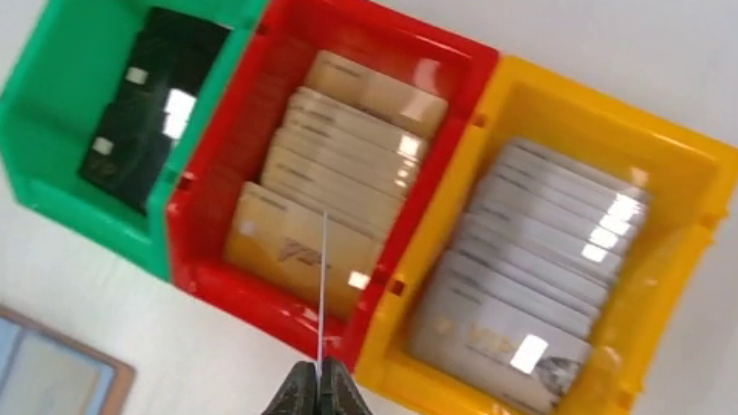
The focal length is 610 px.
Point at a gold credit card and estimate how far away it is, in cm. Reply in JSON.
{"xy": [395, 101], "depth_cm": 35.7}
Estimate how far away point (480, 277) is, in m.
0.333
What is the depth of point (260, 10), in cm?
31.2
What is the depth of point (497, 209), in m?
0.336
